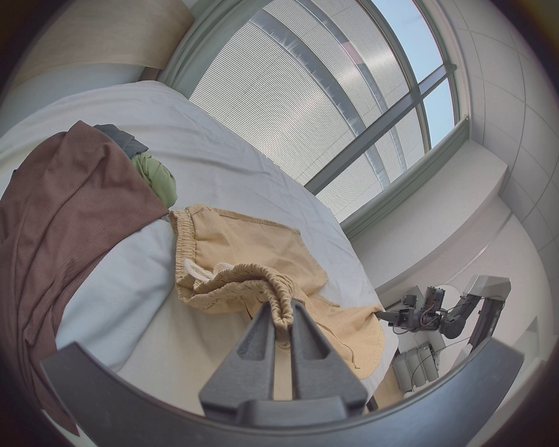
- How much distance separates the camera from the spot at pixel column 355, row 238? A rough figure will do. Answer in a sentence.
- That's 204 cm.
- Tell me how far into the scene the spot at pixel column 400, row 123 sits, measured from the camera. A rough figure will do. Answer in a sentence.
- I'd say 111 cm.
- Estimate the real-world distance between the spot at pixel column 400, row 123 and the spot at pixel column 319, row 252. A rough figure will do. Tell me briefly.
- About 166 cm.
- How far does the spot at pixel column 398, row 275 lie from the point of view of this shot? A rough figure will do. Tell me briefly.
- Approximately 152 cm.
